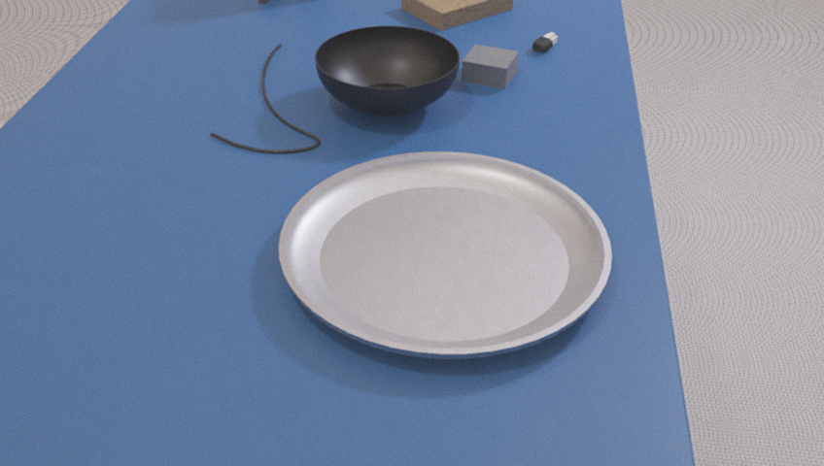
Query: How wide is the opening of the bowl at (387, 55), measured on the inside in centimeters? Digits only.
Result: 12.7
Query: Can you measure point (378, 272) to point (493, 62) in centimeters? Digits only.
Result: 30.9
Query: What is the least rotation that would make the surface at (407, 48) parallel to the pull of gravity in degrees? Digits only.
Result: 27
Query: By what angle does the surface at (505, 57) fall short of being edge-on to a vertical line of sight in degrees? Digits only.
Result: 90
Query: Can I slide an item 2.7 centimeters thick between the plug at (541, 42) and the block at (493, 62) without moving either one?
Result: Yes.
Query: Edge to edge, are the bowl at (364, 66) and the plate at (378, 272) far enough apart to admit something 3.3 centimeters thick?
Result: Yes.
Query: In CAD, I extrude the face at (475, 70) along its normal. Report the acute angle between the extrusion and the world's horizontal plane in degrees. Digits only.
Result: 0
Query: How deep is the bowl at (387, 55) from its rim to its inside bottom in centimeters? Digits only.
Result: 4.3
